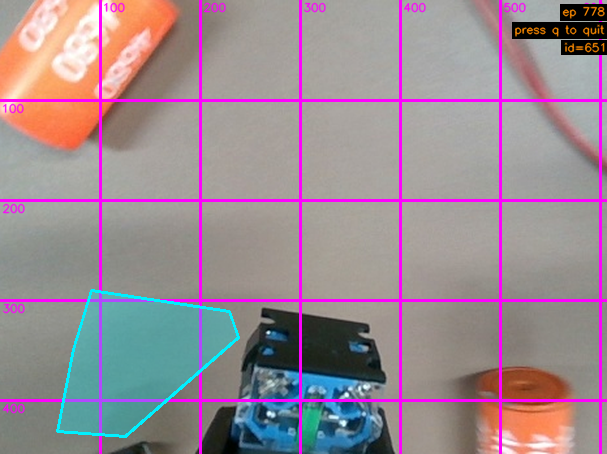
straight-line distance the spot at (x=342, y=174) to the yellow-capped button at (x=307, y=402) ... 15 centimeters
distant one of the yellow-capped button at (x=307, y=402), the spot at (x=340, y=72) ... the spot at (x=340, y=72)
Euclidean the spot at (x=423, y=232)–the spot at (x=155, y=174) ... 14 centimeters
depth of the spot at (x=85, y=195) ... 27 centimeters
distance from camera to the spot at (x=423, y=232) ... 26 centimeters
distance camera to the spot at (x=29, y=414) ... 28 centimeters
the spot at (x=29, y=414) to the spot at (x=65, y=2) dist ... 22 centimeters
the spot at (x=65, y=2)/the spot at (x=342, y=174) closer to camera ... the spot at (x=65, y=2)
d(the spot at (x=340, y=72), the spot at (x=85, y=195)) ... 14 centimeters
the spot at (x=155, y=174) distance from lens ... 26 centimeters
